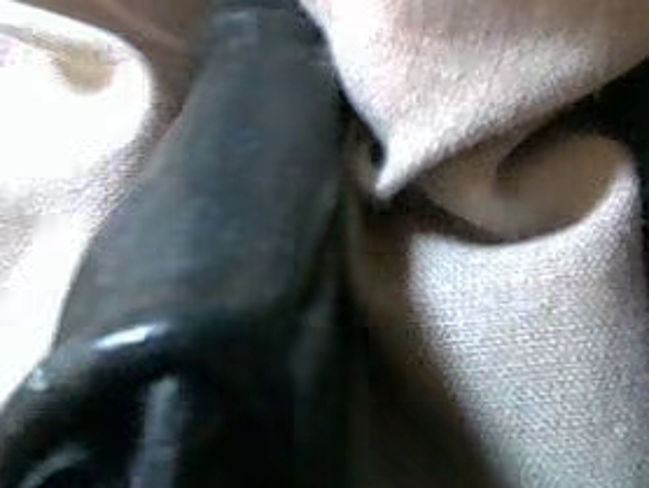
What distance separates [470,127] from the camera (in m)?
0.06

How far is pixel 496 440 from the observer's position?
6.2 cm

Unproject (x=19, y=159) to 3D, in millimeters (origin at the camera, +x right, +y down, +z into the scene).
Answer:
(-26, -7, 84)

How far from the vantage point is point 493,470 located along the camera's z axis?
0.06m

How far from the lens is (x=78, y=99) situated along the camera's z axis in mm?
83

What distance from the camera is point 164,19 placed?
85mm

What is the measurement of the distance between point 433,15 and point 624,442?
30 millimetres

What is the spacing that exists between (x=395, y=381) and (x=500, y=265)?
0.01 meters

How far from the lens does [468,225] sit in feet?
0.21

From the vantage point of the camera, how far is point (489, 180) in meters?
0.06

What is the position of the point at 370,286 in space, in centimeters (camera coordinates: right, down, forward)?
(0.3, 0.3, 6.5)

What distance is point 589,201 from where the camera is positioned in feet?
0.20

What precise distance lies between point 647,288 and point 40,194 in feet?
0.17

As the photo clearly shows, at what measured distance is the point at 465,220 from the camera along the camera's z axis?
0.06m

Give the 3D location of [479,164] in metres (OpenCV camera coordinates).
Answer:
(0.011, -0.005, 0.062)
